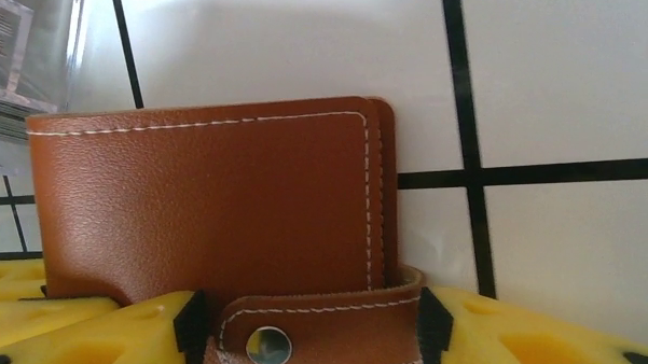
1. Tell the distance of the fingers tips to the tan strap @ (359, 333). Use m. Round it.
~0.01 metres.
